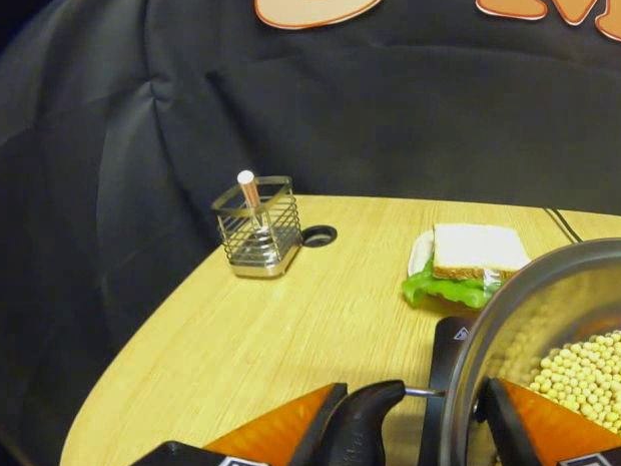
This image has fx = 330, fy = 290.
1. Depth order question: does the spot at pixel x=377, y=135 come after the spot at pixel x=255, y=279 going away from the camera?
Yep
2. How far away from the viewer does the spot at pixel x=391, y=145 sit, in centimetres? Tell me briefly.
57.9 centimeters from the camera.
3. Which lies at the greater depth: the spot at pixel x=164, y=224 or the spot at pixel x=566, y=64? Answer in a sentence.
The spot at pixel x=164, y=224 is farther.
